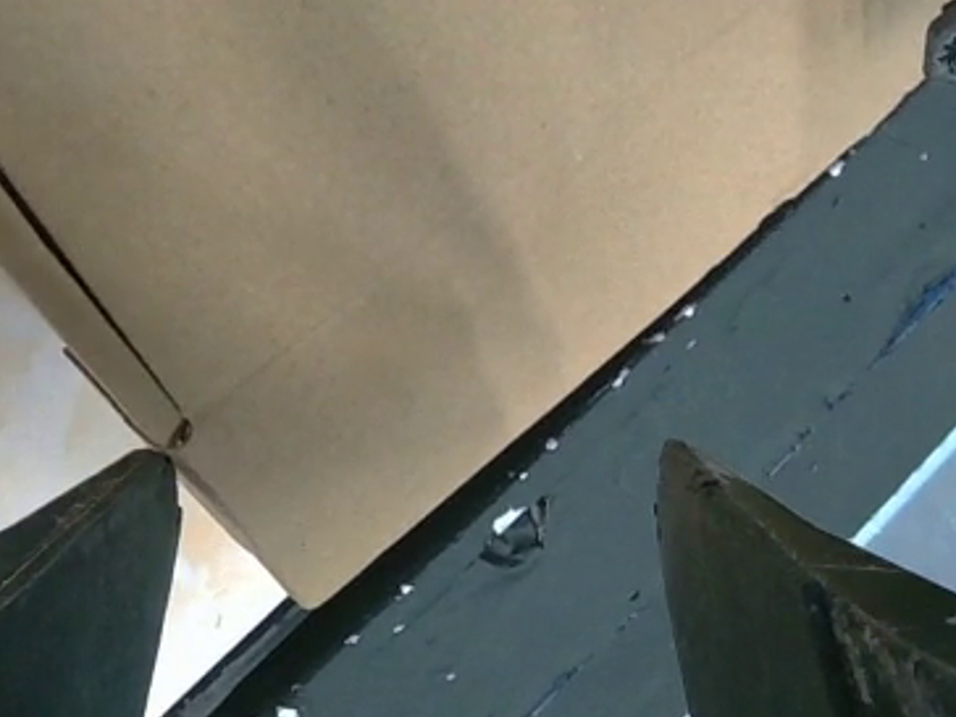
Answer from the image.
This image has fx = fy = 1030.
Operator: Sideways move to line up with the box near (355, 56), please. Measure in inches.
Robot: 0.3 inches left
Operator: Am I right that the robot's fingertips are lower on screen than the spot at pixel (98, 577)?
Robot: no
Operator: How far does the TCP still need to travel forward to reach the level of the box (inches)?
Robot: 0.9 inches
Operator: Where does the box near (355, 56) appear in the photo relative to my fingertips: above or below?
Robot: above
